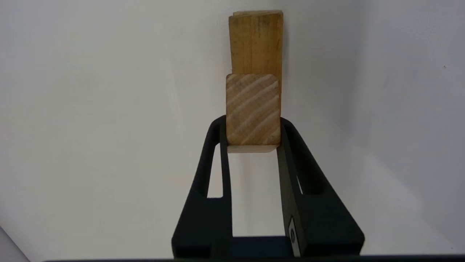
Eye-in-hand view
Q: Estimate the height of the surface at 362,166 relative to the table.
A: It's 0.0cm up.
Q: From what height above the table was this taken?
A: The camera is at 18.0cm.
